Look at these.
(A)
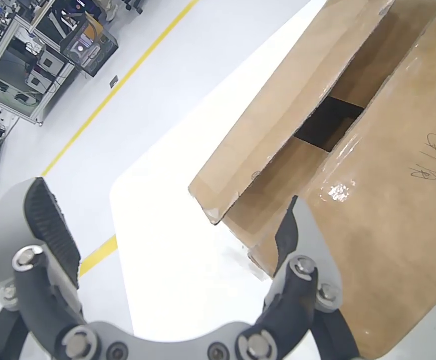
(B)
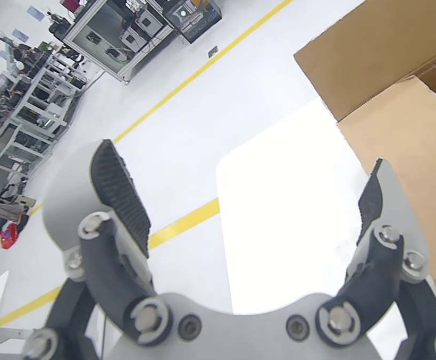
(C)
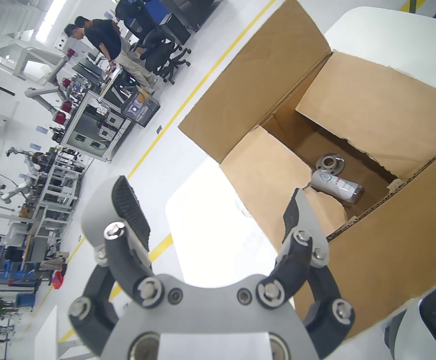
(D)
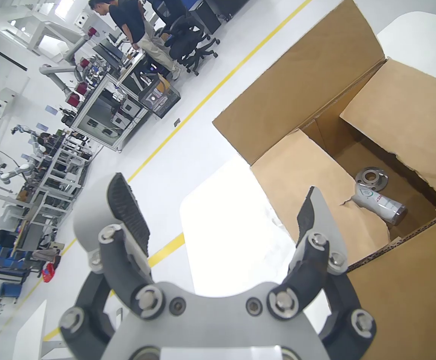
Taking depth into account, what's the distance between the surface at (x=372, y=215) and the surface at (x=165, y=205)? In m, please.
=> 1.81 metres
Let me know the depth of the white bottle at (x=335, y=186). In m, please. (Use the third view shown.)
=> 0.32 metres
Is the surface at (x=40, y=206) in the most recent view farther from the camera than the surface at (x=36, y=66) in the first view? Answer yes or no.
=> yes
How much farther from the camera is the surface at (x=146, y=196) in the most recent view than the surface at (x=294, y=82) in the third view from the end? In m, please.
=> 0.65 metres
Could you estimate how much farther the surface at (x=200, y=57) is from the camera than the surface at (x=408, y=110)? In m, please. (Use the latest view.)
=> 2.53 metres
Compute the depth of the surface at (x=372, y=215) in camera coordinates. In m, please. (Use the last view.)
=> 0.22 metres
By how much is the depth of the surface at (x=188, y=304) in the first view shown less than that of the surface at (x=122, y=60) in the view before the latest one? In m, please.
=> 2.15 metres
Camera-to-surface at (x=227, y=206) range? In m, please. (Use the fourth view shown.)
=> 0.58 metres
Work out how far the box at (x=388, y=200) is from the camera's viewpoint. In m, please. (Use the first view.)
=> 0.21 metres
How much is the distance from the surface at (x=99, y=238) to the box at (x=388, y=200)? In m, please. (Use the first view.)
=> 1.71 metres
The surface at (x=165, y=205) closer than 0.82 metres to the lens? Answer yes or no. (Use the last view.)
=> no
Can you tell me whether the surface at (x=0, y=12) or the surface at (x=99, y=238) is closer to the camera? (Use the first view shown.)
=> the surface at (x=99, y=238)
